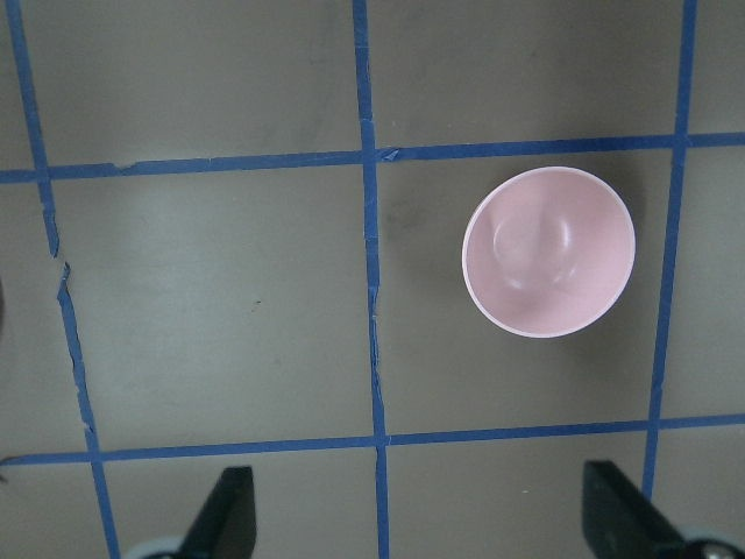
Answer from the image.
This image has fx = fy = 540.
Q: Checking alignment with the small pink bowl near (x=548, y=252): does the arm go left or right?
A: Right
Q: As seen by the hand camera, should the hand move up or down to line up on the small pink bowl near (x=548, y=252)?
A: Up
Q: Give the along-axis distance from the fingertip plane to the small pink bowl near (x=548, y=252). Answer in centimeters.
A: 26.9 cm
